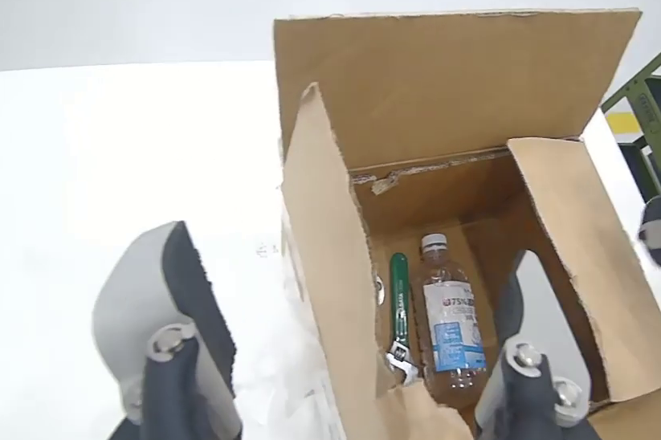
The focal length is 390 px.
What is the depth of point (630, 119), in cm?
153.2
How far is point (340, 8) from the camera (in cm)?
142.8
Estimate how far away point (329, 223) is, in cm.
20.9
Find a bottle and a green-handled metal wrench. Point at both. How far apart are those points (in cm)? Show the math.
Bottle: at (446, 317), depth ≈ 39.8 cm
Green-handled metal wrench: at (400, 359), depth ≈ 43.0 cm
Offset across the image ≈ 6.9 cm
Depth offset = 43.0 - 39.8 = 3.2 cm
Total distance = √(offset across the image² + depth offset²) = √(6.9² + 3.2²) = 7.6 cm
